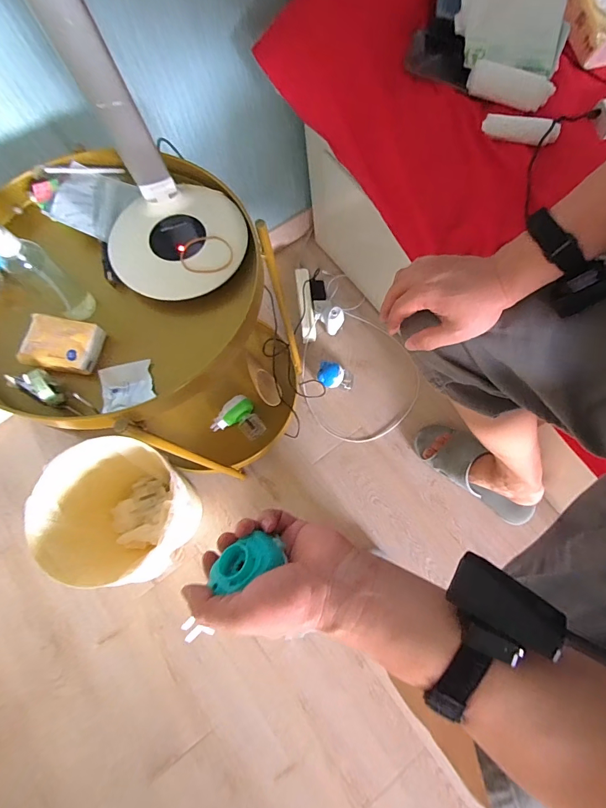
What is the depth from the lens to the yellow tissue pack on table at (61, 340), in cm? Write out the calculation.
Edge pixels: (23, 338), (101, 352)
Physical size across the view: about 8.8 cm
Apparent size = sqrt((101 - 23)^2 + (352 - 338)^2) = 79 px
Focal length: about 390 px
Depth = focal length * physical size / apparent size = 390 * 8.8 / 79 = 43.4 cm
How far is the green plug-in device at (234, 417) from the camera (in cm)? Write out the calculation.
Edge pixels: (210, 427), (266, 427)
Physical size across the view: about 11.5 cm
Apparent size = 266 - 210 = 56 px
Depth = focal length * physical size / apparent size = 390 * 11.5 / 56 = 80.1 cm
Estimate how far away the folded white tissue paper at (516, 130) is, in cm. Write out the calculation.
Edge pixels: (481, 125), (559, 134)
Physical size across the view: about 11.5 cm
Apparent size = sqrt((559 - 481)^2 + (134 - 125)^2) = 79 px
Depth = focal length * physical size / apparent size = 390 * 11.5 / 79 = 56.8 cm
